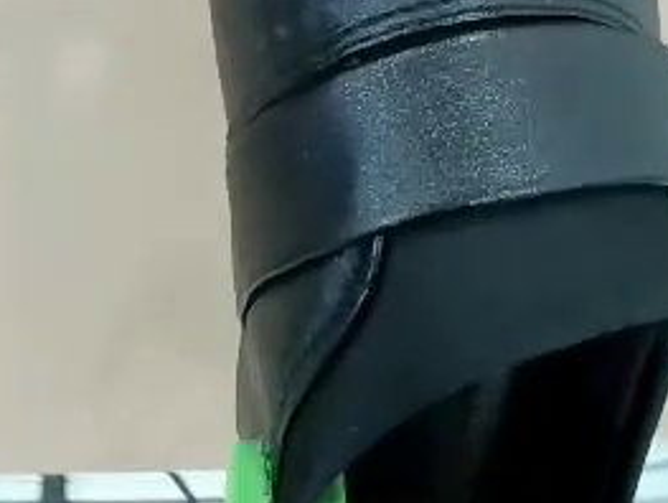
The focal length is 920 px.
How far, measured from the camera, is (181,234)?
38.1cm

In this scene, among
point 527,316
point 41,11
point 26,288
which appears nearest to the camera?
point 527,316

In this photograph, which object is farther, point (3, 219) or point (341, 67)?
point (3, 219)

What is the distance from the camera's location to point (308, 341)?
0.11m

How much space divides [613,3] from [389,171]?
0.131 feet

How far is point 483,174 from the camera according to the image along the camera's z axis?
0.349ft

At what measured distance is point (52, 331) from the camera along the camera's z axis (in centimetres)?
38.1

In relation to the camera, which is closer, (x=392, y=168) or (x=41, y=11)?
(x=392, y=168)

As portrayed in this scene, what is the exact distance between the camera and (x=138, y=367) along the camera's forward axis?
1.282ft

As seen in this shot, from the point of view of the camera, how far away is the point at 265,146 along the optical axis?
12.0 centimetres

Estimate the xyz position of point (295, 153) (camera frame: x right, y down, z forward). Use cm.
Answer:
(-0.5, -1.2, 11.6)

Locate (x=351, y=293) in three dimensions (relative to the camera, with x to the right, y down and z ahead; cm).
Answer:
(0.2, 0.5, 11.0)

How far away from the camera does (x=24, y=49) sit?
1.156ft

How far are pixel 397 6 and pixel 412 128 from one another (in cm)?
1.6

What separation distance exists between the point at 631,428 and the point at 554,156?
0.05m

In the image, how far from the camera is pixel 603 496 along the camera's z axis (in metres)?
0.14

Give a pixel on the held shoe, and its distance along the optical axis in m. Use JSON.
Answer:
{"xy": [435, 13], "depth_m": 0.109}
